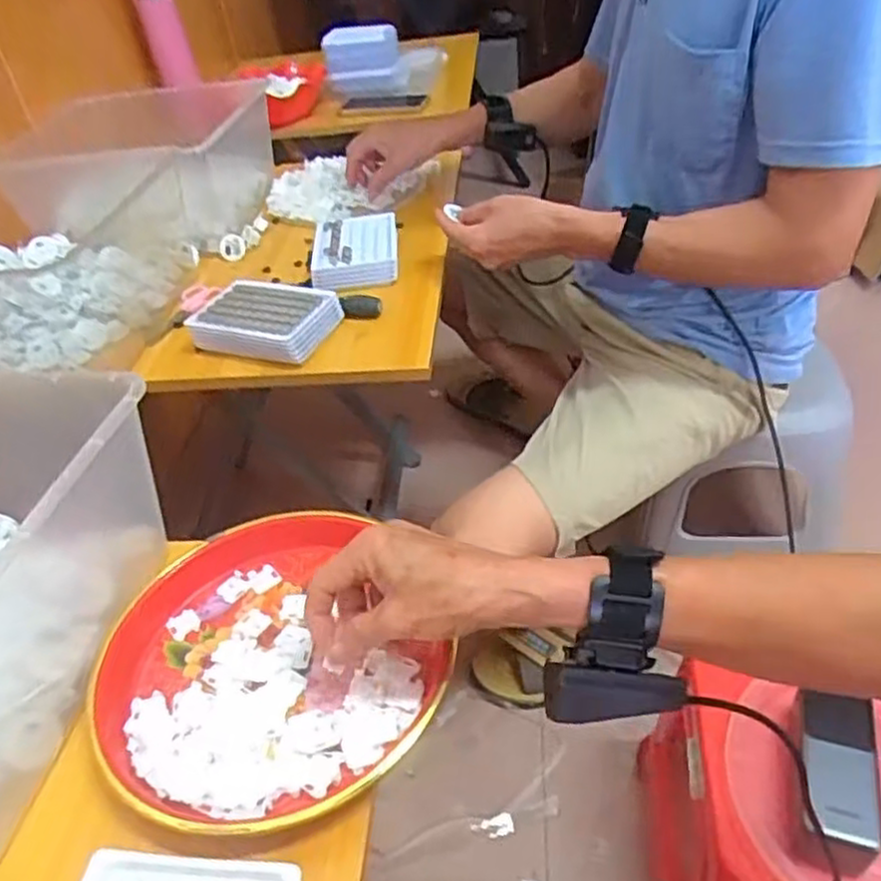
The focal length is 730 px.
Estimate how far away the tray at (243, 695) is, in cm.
46.4
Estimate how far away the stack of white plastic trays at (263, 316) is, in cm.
76.1
